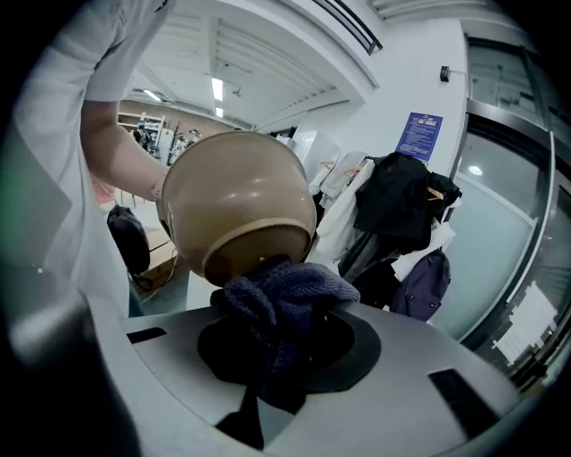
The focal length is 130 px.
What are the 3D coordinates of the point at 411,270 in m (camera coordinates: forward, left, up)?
(0.493, -0.561, -0.199)

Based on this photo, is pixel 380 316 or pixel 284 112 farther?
pixel 284 112

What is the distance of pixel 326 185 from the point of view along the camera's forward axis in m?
1.037

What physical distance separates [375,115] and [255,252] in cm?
172.1

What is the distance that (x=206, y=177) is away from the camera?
67 mm

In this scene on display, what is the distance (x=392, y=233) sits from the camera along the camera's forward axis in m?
0.528

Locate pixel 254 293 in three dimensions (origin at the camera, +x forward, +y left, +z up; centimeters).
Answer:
(7.7, 2.3, -4.1)

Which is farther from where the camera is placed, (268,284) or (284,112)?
(284,112)

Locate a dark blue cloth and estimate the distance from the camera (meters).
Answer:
(278,307), 0.079 meters

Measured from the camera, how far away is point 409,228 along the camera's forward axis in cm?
47.4

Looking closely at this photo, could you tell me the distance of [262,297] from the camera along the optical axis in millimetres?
78

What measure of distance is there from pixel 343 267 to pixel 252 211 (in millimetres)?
829

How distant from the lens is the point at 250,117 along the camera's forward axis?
11.073 ft

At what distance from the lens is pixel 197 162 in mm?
66

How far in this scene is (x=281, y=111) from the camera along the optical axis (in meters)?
2.664

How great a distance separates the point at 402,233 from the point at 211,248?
674 millimetres

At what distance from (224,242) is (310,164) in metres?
1.452

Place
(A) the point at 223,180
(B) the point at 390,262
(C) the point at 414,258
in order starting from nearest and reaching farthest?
(A) the point at 223,180 < (C) the point at 414,258 < (B) the point at 390,262
